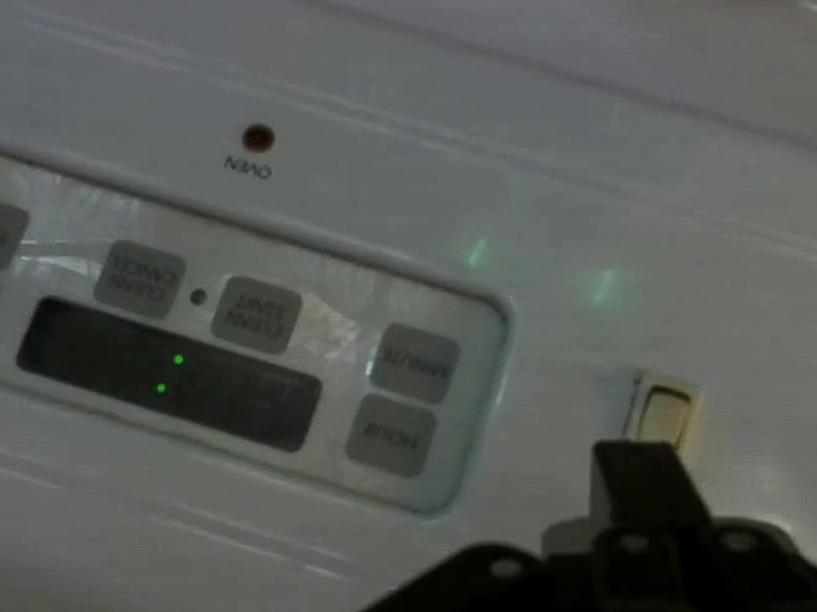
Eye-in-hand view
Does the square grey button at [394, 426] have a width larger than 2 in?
no

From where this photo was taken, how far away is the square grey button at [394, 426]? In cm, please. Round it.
22

